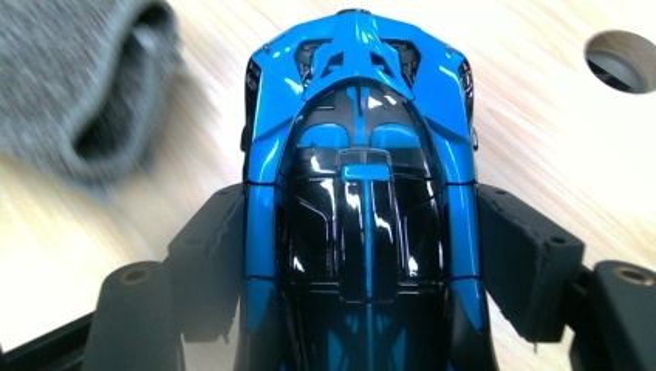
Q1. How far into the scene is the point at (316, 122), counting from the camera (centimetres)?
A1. I'd say 8.5 cm.

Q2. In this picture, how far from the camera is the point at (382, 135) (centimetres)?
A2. The point at (382, 135) sits about 8.3 cm away.

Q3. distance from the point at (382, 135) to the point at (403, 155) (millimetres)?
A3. About 7 mm.

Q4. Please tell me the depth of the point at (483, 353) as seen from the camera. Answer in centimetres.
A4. Roughly 7.5 cm from the viewpoint.

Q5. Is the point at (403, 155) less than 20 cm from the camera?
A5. Yep

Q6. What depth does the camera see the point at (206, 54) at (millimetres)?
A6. Its depth is about 211 mm.

